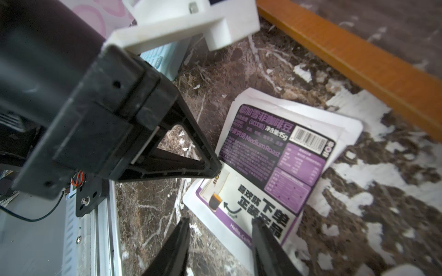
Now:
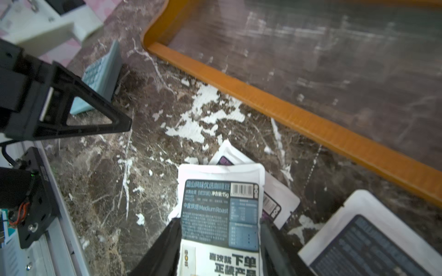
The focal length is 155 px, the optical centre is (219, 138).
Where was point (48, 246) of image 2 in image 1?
[96, 225]
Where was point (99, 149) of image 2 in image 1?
hidden
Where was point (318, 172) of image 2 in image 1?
out of view
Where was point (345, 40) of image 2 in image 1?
out of view
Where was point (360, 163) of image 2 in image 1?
out of view
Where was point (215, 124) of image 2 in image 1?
[364, 191]
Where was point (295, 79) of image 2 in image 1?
out of view
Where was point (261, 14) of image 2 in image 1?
out of view
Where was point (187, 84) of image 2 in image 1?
[306, 78]
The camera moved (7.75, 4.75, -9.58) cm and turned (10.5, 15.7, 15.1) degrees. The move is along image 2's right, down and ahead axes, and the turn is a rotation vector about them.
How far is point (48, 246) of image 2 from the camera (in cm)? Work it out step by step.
Match in image 1: (96, 225)
Lens distortion: small, but non-square pixels can throw off triangulation
Estimated depth ~ 23.9 cm
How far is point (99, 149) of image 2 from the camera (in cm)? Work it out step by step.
Match in image 1: hidden, so can't triangulate
Estimated depth ~ 27.5 cm
